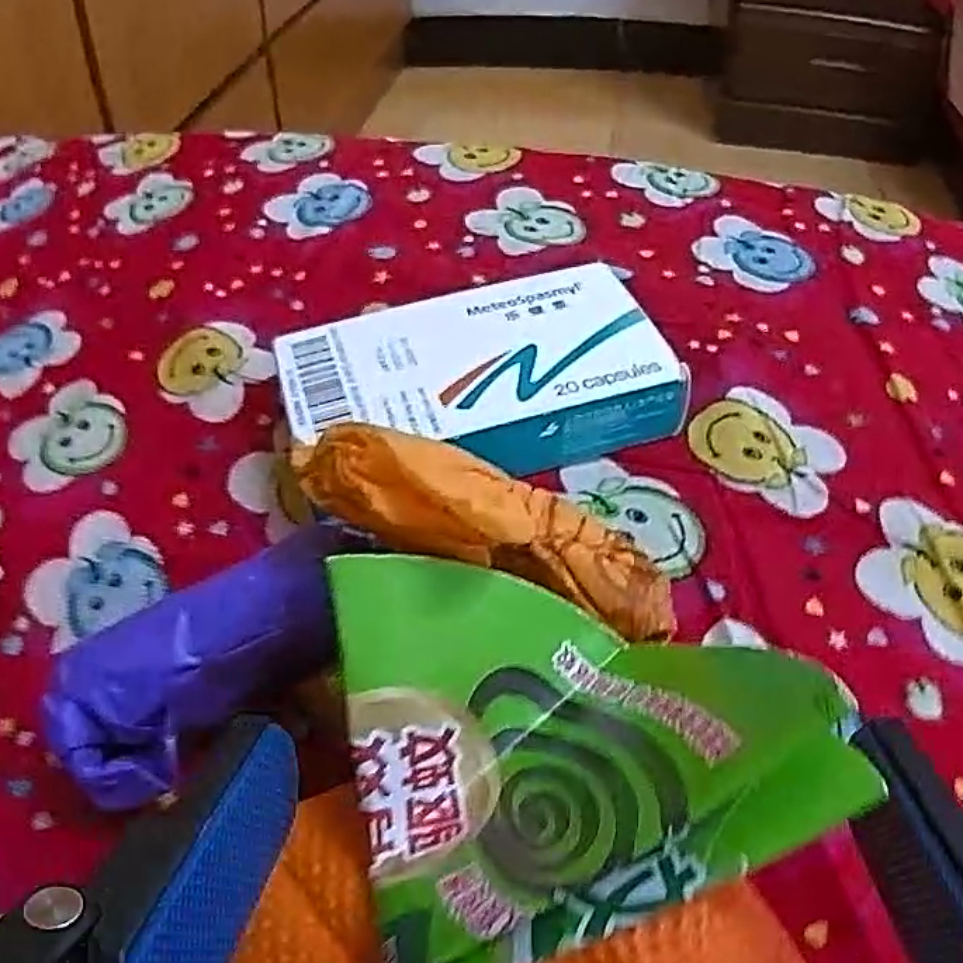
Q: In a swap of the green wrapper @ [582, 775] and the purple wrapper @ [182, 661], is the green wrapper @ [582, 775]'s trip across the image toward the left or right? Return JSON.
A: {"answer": "left"}
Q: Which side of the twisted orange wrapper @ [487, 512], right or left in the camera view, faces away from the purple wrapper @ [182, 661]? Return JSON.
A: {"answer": "right"}
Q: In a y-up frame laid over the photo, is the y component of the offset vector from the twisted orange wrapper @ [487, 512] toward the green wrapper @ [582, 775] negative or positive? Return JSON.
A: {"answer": "negative"}
